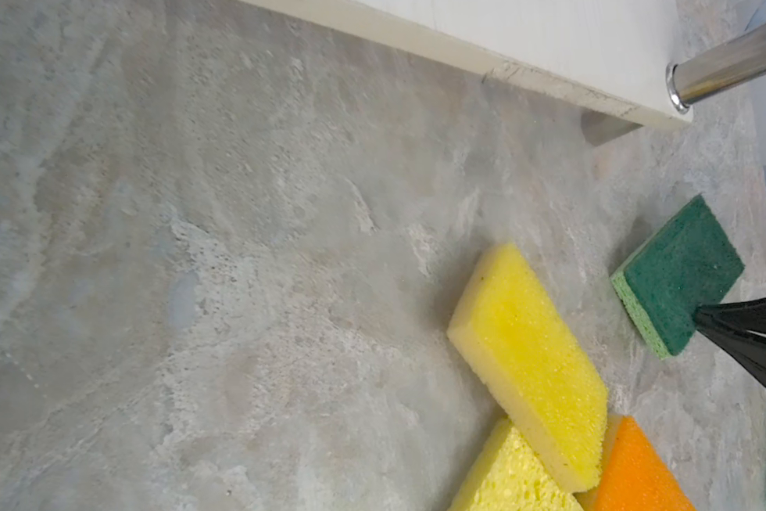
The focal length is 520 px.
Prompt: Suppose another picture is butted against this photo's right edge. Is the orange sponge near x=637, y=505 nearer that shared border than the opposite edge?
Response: Yes.

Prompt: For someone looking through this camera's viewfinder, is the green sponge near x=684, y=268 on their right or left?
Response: Right.

